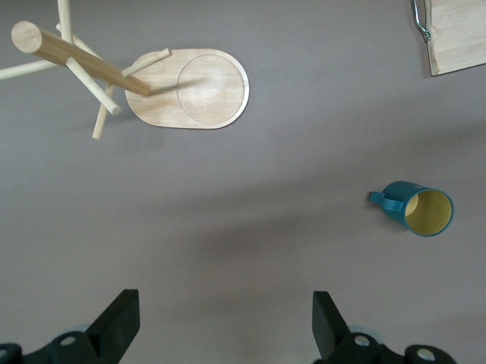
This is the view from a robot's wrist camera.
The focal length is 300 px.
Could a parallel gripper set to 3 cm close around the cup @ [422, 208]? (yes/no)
No

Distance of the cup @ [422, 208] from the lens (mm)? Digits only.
516

